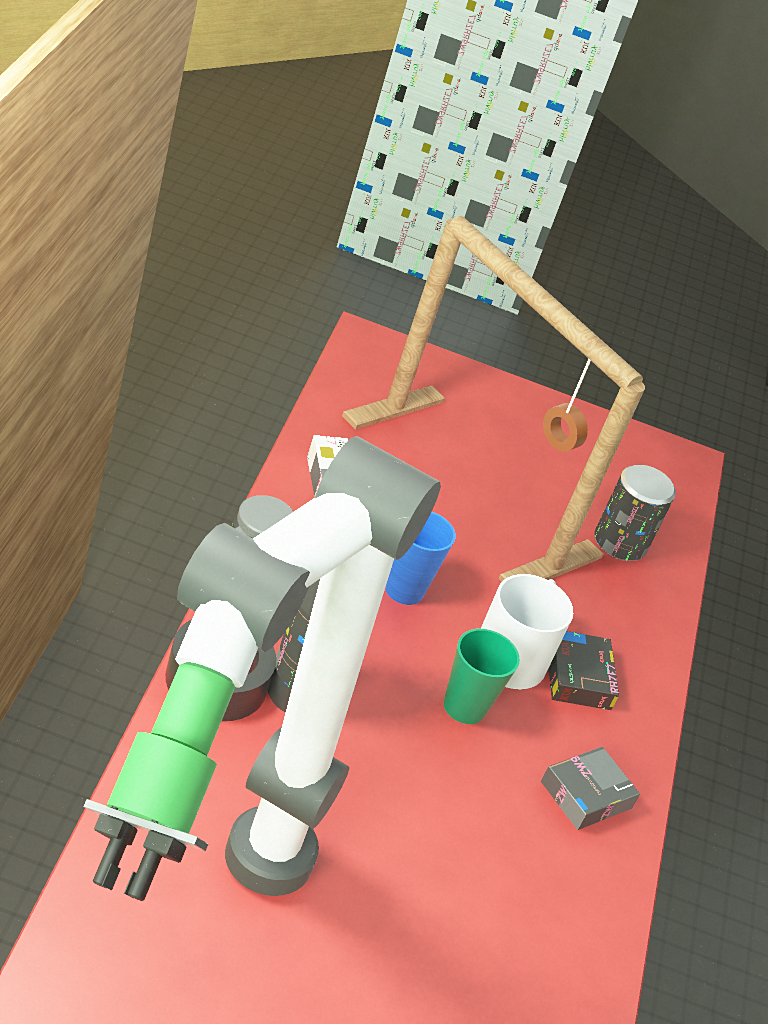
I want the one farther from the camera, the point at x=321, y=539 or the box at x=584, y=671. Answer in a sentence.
Out of the point at x=321, y=539 and the box at x=584, y=671, the one further from the camera is the box at x=584, y=671.
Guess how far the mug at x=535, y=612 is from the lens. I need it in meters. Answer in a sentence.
Seen from the camera, the mug at x=535, y=612 lies at a depth of 2.00 m.
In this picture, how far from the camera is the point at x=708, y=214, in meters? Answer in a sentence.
The point at x=708, y=214 is at a depth of 4.57 m.
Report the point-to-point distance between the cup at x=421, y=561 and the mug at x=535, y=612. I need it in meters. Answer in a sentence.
The segment joining the cup at x=421, y=561 and the mug at x=535, y=612 has a length of 0.15 m.
